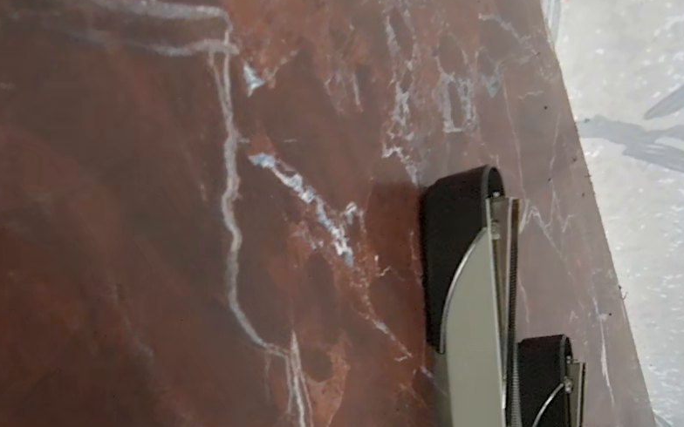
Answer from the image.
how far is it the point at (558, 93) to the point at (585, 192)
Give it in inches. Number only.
3.6
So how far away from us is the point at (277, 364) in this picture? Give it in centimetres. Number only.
15.4
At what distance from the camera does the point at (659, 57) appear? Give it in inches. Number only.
19.2
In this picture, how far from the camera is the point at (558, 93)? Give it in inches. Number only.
18.0
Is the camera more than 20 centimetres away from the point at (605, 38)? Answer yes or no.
yes
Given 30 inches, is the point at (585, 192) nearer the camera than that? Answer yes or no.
yes
